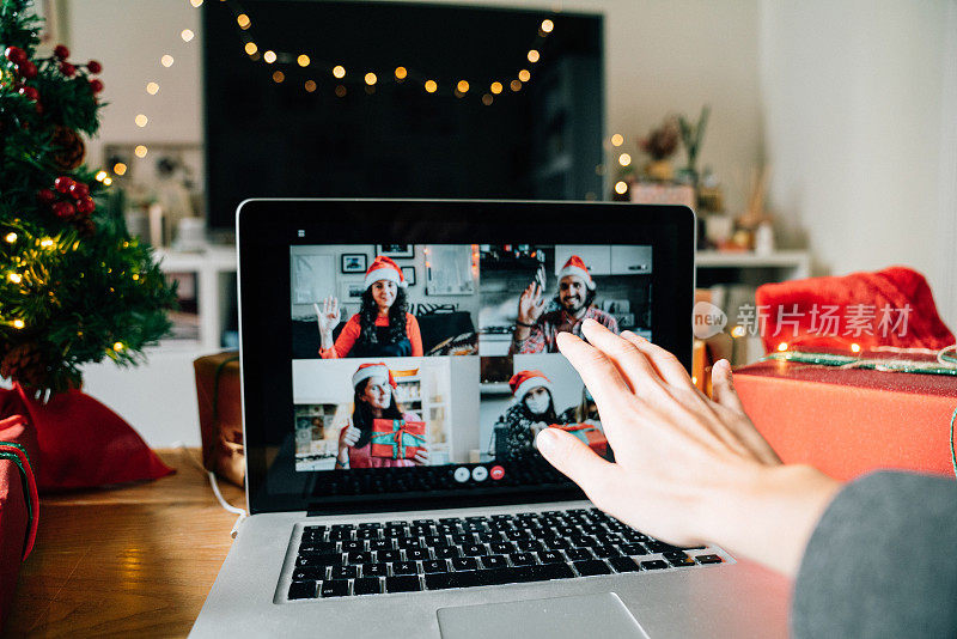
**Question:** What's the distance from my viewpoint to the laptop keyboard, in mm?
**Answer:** 453

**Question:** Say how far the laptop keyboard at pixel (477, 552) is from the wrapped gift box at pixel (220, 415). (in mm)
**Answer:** 270

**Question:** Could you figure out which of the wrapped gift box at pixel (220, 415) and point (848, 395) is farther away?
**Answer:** wrapped gift box at pixel (220, 415)

